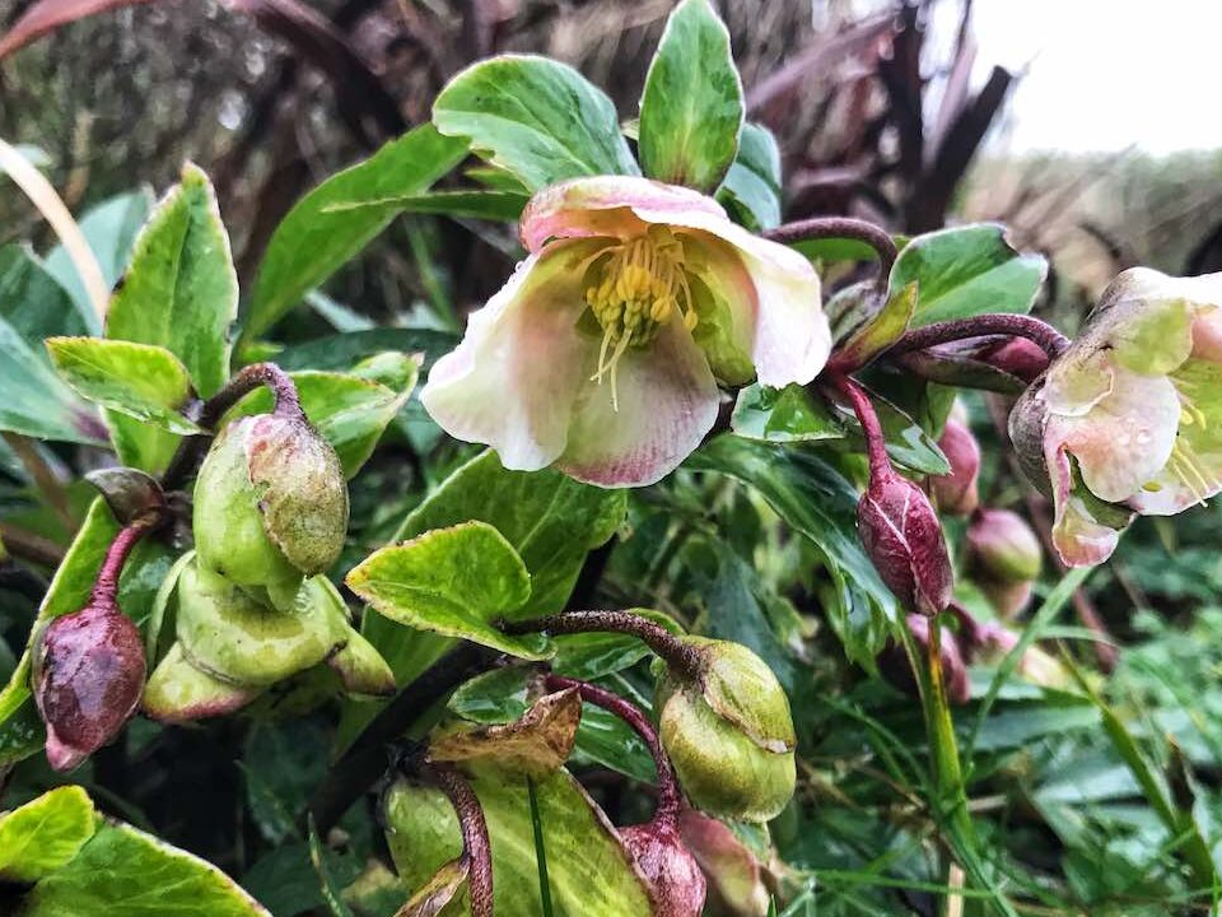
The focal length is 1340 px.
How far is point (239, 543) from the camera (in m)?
0.19
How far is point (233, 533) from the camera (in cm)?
18.9
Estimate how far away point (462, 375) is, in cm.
19.1
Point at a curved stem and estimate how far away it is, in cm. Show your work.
Location: (616, 625)
Edge pixels: (499, 622), (699, 653)
Apparent span = √((699 - 499)² + (653 - 622)²) = 202 px
Actual span ≈ 3.1 cm
Depth = focal length · actual span / apparent span = 1340 · 3.1 / 202 = 20.6 cm
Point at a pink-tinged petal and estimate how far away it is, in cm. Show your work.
Location: (519, 363)
Edge pixels: (486, 442), (572, 242)
Apparent span = √((572 - 486)² + (442 - 242)²) = 218 px
Actual span ≈ 3.4 cm
Depth = focal length · actual span / apparent span = 1340 · 3.4 / 218 = 20.9 cm
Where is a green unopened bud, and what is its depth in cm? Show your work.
Location: (728, 731)
Edge pixels: (699, 637), (756, 819)
Apparent span = √((756 - 699)² + (819 - 637)²) = 191 px
Actual span ≈ 2.8 cm
Depth = focal length · actual span / apparent span = 1340 · 2.8 / 191 = 19.6 cm
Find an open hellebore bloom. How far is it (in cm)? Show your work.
Location: (628, 333)
Edge pixels: (432, 412), (803, 259)
Apparent span = √((803 - 432)² + (412 - 259)²) = 401 px
Actual span ≈ 6.4 cm
Depth = focal length · actual span / apparent span = 1340 · 6.4 / 401 = 21.4 cm
